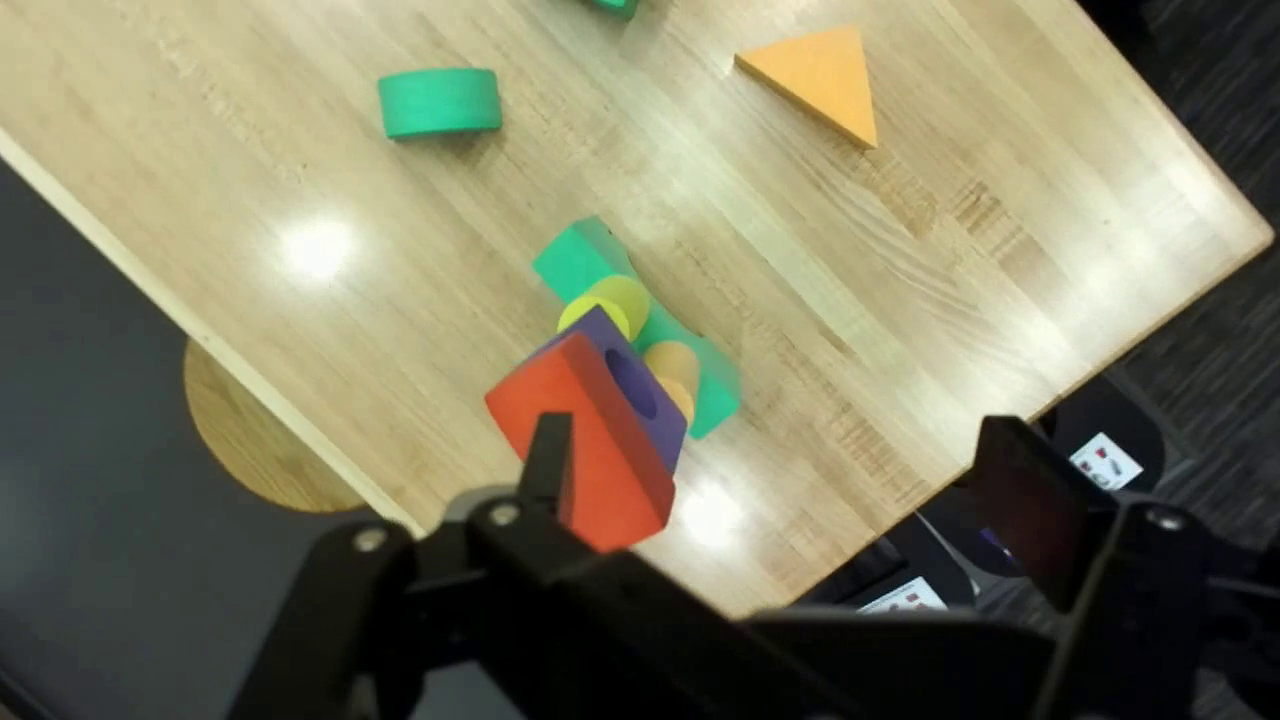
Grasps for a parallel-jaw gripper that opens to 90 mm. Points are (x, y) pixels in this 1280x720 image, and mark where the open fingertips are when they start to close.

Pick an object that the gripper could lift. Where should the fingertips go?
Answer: [[436, 58], [450, 149]]

